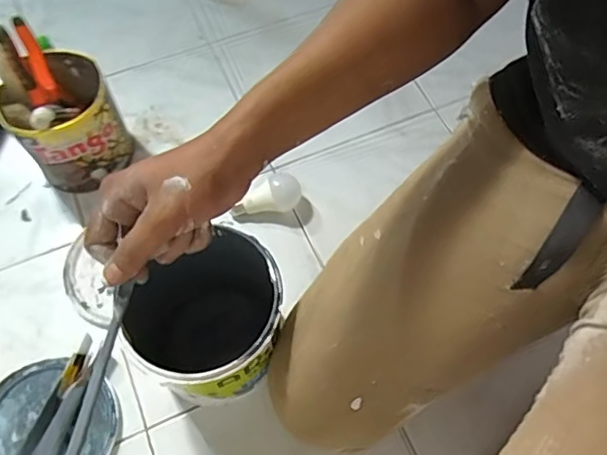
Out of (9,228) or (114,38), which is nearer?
(9,228)

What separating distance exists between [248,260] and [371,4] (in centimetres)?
45.3

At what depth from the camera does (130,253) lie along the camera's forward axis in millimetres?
398

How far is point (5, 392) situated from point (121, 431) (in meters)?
0.171

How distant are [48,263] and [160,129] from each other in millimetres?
289

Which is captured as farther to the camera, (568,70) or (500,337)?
(500,337)

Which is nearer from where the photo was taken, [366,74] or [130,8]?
[366,74]

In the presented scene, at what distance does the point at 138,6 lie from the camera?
1076mm

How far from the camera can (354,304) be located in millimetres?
564

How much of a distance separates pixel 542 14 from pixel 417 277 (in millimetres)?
283

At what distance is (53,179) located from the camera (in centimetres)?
86.3

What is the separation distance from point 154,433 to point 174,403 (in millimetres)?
44

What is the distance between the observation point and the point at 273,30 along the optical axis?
1068 mm

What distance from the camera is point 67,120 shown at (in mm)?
768

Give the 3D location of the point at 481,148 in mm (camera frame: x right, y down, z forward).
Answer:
(172, -76, 529)

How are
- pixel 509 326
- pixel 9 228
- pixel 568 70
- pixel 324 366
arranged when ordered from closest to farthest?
pixel 568 70 < pixel 509 326 < pixel 324 366 < pixel 9 228

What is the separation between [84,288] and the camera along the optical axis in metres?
0.804

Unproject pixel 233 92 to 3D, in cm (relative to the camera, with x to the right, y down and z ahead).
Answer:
(-13.3, -25.6, 103.8)

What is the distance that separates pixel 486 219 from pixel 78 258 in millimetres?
596

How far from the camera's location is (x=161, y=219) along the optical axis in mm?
387

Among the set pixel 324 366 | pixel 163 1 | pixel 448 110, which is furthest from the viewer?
pixel 163 1

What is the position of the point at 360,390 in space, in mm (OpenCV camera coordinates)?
(58, 168, 563)

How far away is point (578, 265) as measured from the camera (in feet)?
1.521
